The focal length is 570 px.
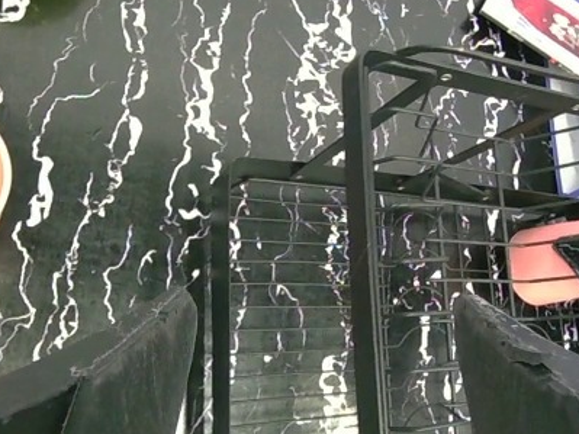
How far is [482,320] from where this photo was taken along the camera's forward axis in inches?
4.82

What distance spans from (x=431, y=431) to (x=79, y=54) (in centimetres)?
44.1

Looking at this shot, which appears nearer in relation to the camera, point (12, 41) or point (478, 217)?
point (12, 41)

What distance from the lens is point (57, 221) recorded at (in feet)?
1.39

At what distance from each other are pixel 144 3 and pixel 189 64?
0.203 ft

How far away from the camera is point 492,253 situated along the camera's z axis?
1.896 ft

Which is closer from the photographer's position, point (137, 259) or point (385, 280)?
point (137, 259)

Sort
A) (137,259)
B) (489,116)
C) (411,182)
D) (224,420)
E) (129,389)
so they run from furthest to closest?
(489,116)
(411,182)
(137,259)
(224,420)
(129,389)

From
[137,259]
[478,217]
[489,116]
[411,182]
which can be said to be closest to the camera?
[137,259]

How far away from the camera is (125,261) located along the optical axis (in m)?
0.43

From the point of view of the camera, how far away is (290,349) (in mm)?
471

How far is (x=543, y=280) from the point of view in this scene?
0.51 m

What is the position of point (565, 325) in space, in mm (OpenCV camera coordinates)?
(304, 120, 597)

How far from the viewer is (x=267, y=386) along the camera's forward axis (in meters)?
0.46

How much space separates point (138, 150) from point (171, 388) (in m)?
0.36

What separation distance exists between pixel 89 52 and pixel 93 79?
0.02m

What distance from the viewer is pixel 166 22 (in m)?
0.49

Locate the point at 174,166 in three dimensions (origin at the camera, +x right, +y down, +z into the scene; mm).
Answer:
(-92, -41, 467)

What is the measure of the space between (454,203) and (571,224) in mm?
109

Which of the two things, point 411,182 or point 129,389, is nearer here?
point 129,389

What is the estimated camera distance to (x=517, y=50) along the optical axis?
66.5cm

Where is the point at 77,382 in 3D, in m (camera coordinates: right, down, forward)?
(-0.031, 0.024, 0.085)

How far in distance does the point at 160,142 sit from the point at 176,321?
1.168 ft
